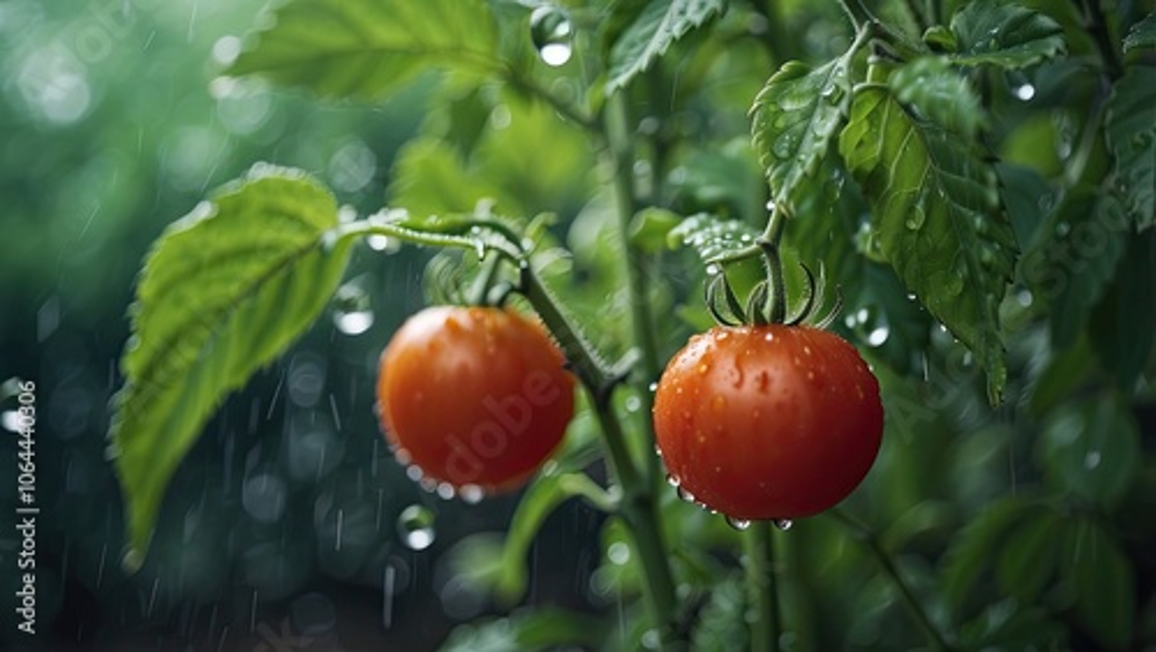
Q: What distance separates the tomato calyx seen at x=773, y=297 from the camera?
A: 0.492 m
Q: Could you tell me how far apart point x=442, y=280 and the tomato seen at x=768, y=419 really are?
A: 0.162 m
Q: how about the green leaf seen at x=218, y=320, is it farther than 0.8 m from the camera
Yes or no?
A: no
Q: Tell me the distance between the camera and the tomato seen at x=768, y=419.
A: 0.474 m
